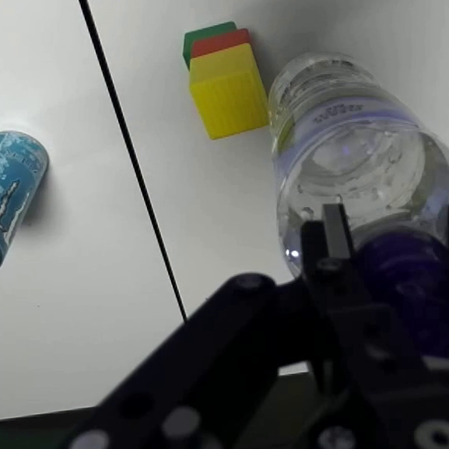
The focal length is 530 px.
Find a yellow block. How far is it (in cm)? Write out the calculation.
Position in the image: (229, 93)
Opposite edges: (216, 52), (238, 132)
Span in the image = √((238 - 216)² + (132 - 52)²) = 83 px
True span ≈ 6.4 cm
Depth = focal length · true span / span in the image = 530 · 6.4 / 83 = 40.9 cm
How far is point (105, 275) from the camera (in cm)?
69.6
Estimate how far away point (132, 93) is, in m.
0.54
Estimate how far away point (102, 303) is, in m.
0.73
